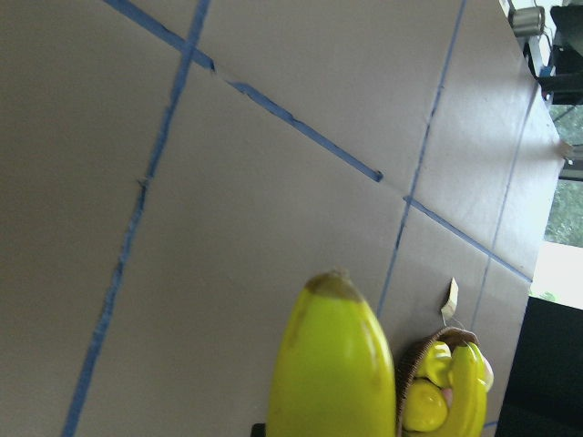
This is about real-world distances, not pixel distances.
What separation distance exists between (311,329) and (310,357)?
0.041 feet

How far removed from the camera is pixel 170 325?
0.362 meters

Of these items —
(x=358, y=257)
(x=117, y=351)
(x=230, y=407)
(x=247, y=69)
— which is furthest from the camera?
(x=358, y=257)

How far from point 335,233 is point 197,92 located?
240 millimetres

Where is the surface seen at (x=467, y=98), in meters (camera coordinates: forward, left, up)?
(0.710, -0.295, 0.205)

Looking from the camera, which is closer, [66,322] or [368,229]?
[66,322]

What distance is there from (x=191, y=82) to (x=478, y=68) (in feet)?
1.877

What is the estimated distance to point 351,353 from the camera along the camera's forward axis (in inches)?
7.18

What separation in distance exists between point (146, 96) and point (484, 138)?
668 mm

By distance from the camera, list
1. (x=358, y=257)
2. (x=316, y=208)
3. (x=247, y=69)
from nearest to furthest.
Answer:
(x=247, y=69) < (x=316, y=208) < (x=358, y=257)

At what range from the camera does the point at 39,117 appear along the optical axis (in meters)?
0.265

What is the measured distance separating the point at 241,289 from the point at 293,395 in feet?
0.812

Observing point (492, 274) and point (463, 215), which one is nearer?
point (463, 215)

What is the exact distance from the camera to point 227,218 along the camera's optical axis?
15.22 inches

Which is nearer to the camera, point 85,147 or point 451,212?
point 85,147

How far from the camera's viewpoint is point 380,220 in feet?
1.883

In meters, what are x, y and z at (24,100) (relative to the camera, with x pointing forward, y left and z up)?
(0.258, 0.164, 0.074)

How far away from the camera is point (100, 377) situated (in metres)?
0.323

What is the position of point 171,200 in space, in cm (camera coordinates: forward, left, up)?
(34.2, 9.7, 1.6)

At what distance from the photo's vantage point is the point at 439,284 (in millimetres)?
750

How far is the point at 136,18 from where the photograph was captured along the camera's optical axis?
29.8 centimetres

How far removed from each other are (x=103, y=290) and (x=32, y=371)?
6.9 cm

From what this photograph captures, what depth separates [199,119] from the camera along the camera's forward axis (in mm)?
348
